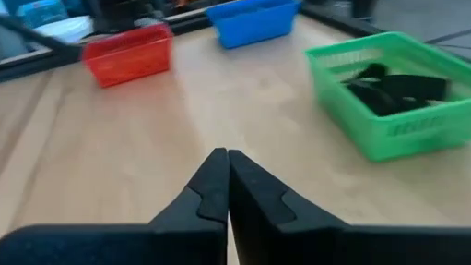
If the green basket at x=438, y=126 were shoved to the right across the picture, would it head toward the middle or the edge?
the edge
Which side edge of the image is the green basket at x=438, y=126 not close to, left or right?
left
